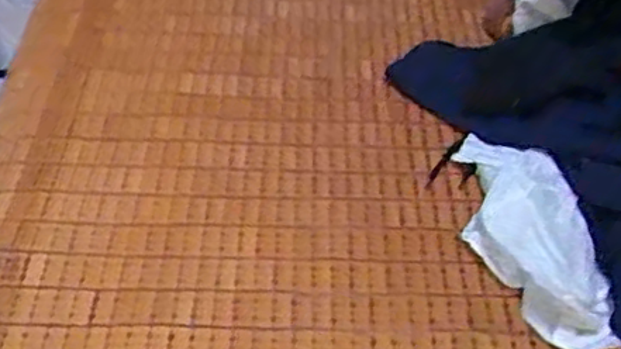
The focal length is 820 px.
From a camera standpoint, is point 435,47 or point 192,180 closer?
point 192,180

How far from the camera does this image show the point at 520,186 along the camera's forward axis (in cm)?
65.4

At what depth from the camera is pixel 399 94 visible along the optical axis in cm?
78.2

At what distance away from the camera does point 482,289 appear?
2.014ft

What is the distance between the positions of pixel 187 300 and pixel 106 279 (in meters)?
0.064

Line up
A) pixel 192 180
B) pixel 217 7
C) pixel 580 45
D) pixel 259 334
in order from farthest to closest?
pixel 217 7 > pixel 580 45 > pixel 192 180 > pixel 259 334

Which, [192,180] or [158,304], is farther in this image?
[192,180]

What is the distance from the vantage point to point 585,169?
672mm

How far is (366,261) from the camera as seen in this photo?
632 millimetres

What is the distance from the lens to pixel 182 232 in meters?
0.642

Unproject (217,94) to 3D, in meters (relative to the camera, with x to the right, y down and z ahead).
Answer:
(-0.087, -0.075, 0.773)

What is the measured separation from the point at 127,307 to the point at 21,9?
1.379 meters

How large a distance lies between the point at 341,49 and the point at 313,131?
12.1 centimetres

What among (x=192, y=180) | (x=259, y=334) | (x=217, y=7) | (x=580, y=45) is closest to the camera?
(x=259, y=334)

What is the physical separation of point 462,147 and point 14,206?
1.237ft

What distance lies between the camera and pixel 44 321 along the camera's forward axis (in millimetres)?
574

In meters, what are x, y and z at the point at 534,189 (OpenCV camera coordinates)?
(0.178, 0.012, 0.649)

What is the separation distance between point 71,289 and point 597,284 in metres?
0.386

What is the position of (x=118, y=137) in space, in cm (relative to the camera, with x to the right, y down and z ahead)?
(-16.7, -3.3, 72.1)

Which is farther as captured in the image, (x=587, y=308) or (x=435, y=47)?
(x=435, y=47)

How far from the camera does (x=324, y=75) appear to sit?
2.630 ft

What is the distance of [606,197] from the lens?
2.142 feet

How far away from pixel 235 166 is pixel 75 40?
0.252m
